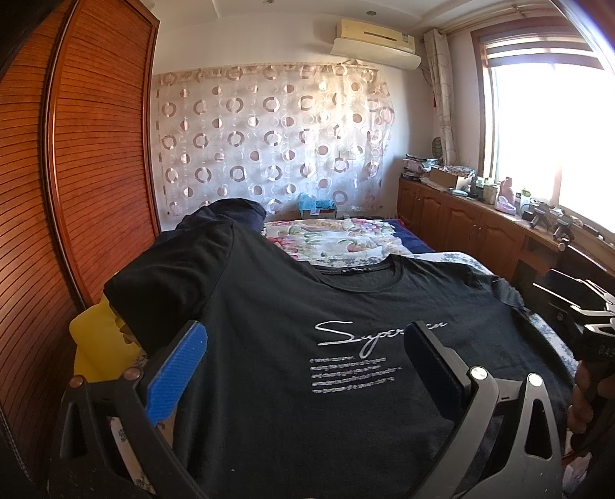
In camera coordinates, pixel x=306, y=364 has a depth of 23.9 centimetres.
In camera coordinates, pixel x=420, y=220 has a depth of 195.2 centimetres.
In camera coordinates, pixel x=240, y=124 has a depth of 174.4 centimetres.
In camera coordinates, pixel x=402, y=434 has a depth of 15.6 centimetres.
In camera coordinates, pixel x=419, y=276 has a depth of 40.2 centimetres.
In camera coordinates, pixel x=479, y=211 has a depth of 123.4 centimetres.
